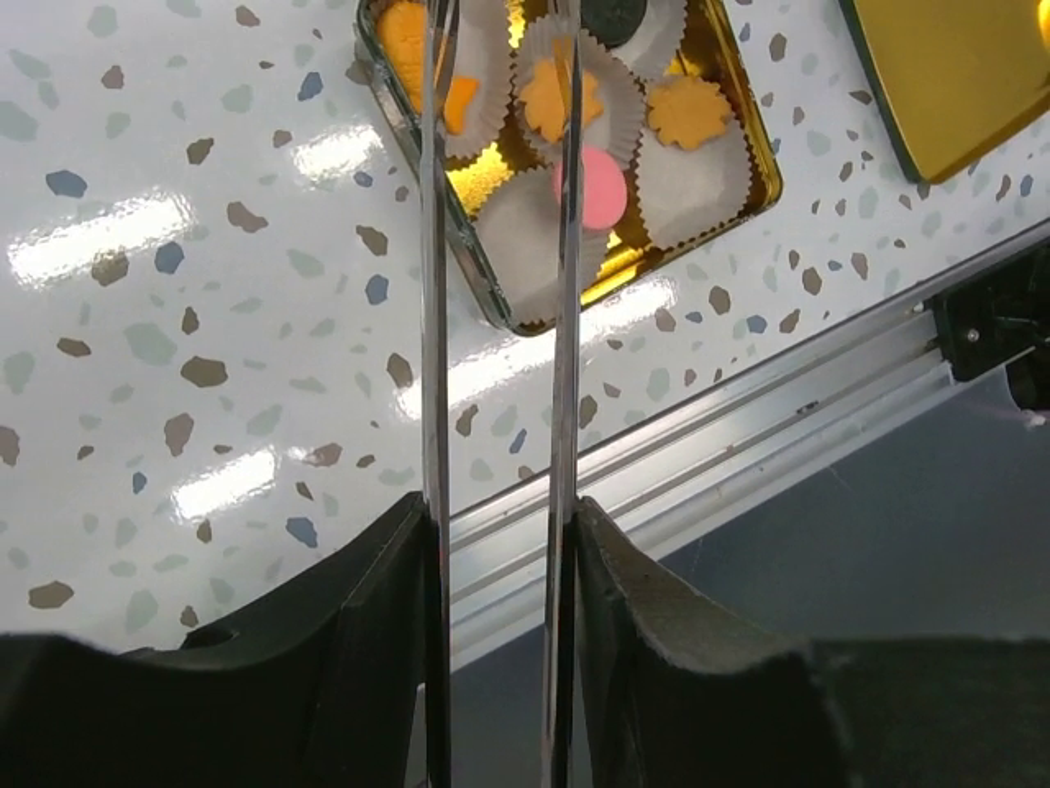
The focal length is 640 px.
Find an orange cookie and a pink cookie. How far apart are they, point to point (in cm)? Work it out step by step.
Orange cookie: pixel (691, 110), depth ≈ 35.0 cm
Pink cookie: pixel (602, 179), depth ≈ 33.4 cm
Gap across the image ≈ 6.7 cm
Depth gap = 35.0 - 33.4 = 1.6 cm
Total distance = √(gap across the image² + depth gap²) = √(6.7² + 1.6²) = 6.9 cm
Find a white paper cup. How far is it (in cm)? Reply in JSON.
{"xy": [611, 132], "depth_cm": 34.3}
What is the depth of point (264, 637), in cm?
7.0
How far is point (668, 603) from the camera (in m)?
0.084
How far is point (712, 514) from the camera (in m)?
0.424
